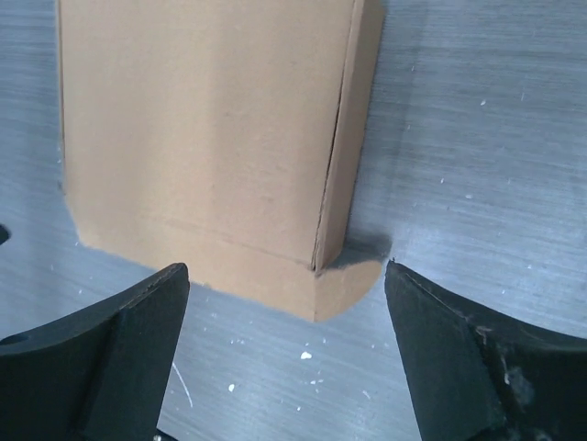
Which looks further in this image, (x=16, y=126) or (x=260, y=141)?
(x=16, y=126)

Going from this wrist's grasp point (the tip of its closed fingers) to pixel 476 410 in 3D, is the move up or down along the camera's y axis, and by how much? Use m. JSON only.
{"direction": "down", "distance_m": 0.022}

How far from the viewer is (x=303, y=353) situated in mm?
345

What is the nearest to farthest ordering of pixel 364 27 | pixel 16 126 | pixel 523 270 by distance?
1. pixel 364 27
2. pixel 523 270
3. pixel 16 126

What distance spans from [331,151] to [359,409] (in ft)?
0.81

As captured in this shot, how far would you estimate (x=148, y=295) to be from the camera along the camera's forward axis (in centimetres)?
10.9

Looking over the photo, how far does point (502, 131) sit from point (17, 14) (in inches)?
19.75

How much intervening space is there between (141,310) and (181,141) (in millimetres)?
191

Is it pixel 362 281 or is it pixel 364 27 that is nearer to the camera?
pixel 364 27

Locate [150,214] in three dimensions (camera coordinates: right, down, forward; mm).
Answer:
(-115, -8, 299)

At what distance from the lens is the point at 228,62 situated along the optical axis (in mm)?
241

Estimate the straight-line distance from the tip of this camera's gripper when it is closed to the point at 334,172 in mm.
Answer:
98

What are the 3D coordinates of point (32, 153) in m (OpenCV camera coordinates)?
(-0.316, -0.087, 0.440)

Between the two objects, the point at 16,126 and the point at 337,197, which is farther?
the point at 16,126

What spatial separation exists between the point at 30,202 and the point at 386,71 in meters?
0.46

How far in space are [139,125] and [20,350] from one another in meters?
0.25

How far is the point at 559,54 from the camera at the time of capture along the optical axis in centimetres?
22.0

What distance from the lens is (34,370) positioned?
0.06 m

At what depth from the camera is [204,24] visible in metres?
0.24

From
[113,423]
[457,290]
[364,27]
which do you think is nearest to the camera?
[113,423]

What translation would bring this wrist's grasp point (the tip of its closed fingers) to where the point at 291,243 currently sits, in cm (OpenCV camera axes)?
(0.4, -0.5, 10.0)

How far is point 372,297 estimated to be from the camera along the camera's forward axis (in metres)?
0.30

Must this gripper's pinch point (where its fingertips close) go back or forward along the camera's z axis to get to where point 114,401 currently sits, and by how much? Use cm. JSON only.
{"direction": "back", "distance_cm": 6.2}

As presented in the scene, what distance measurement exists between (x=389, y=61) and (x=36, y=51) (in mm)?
389

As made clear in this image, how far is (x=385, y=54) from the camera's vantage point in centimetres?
25.9

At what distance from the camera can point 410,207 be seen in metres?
0.28

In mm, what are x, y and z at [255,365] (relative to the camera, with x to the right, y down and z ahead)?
(-34, 145, 372)
